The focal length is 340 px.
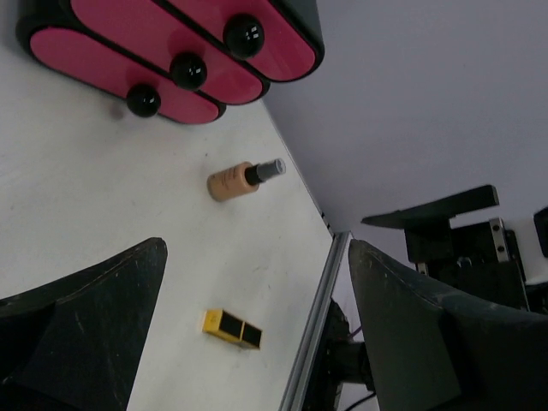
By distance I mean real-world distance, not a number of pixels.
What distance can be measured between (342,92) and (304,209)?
211mm

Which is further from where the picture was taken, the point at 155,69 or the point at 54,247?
the point at 155,69

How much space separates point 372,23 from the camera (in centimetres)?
50.0

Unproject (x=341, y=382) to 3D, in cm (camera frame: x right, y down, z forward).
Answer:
(11.5, 27.1, 52.2)

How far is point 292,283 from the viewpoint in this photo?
514 mm

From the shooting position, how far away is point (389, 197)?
66.1cm

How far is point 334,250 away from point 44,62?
0.569m

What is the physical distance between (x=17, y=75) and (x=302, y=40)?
22.3 centimetres

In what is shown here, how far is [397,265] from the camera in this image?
0.108m

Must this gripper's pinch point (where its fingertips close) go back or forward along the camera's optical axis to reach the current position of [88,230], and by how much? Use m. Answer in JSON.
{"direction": "forward", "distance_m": 0.124}

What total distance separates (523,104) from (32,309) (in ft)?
2.077

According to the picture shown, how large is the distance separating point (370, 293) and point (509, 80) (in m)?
0.533

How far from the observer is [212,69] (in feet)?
0.966

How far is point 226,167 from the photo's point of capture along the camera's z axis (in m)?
0.443

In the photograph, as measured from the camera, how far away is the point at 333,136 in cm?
62.1

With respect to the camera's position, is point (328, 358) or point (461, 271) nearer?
point (461, 271)

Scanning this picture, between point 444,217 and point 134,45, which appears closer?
point 134,45

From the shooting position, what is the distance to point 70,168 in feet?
0.890

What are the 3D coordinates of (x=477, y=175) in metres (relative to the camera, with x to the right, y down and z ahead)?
(0.366, -0.057, 0.581)

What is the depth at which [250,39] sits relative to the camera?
23.7 cm

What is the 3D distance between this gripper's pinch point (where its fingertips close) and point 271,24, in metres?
0.187

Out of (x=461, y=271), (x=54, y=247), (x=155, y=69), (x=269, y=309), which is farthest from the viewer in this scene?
(x=269, y=309)

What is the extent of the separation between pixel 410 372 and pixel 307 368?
441 mm

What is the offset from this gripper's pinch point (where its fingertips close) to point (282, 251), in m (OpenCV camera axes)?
(0.027, 0.048, 0.362)

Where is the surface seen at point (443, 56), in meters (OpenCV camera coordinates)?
(0.262, -0.227, 0.497)

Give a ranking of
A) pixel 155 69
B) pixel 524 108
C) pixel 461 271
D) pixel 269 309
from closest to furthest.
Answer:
1. pixel 155 69
2. pixel 461 271
3. pixel 269 309
4. pixel 524 108

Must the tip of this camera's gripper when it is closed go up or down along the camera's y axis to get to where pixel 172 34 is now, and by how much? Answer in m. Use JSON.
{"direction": "up", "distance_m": 0.146}
